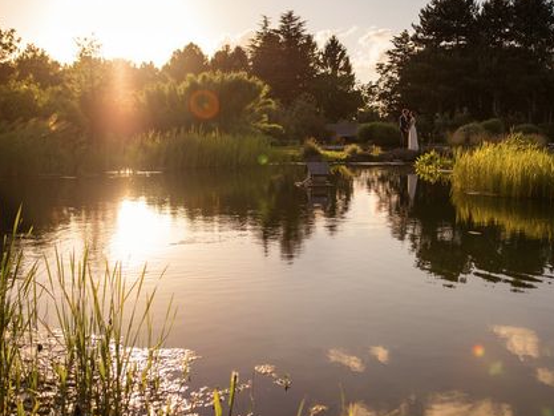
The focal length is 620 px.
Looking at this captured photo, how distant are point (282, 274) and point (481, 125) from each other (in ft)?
113

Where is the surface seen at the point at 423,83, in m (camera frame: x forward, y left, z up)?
(68.00, -16.37, 13.99)

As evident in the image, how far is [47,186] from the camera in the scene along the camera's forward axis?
21.1 meters

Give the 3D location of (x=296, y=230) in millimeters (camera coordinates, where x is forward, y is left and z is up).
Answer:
(12923, -423, -471)

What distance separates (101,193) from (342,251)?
1082cm

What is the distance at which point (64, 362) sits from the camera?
554 cm

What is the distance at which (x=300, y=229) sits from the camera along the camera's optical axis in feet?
42.9

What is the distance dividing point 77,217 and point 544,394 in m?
11.5

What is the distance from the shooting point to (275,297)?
309 inches

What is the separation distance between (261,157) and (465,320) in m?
25.0

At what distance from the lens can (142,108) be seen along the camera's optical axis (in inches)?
1242

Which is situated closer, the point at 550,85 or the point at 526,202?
the point at 526,202

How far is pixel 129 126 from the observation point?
30.7 m

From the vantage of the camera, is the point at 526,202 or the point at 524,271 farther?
the point at 526,202

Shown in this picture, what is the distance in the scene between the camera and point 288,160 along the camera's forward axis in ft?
111

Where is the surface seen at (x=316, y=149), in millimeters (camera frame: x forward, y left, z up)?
(37113, -2419, 3532)

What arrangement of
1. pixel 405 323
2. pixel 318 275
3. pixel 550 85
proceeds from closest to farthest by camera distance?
1. pixel 405 323
2. pixel 318 275
3. pixel 550 85

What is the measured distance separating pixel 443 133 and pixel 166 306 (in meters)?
43.2

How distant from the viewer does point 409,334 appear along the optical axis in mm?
6389

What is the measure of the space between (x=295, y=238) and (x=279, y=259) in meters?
1.97

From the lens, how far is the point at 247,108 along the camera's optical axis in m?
34.4

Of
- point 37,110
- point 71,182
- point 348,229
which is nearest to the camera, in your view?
point 348,229

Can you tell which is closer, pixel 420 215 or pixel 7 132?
pixel 420 215
